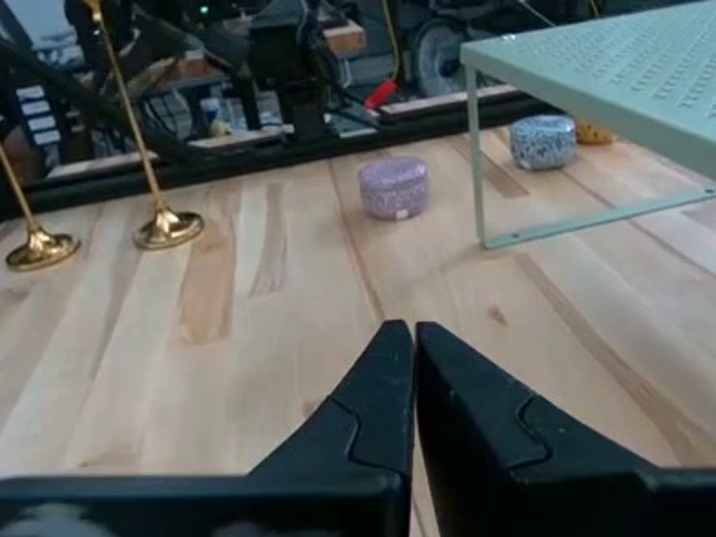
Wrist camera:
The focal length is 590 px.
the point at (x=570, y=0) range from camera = 427 cm.
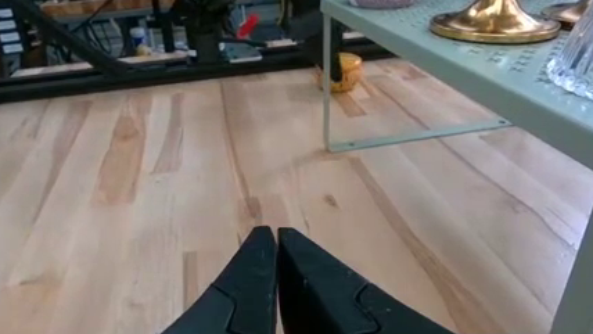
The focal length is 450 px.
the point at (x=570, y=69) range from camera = 19 cm.
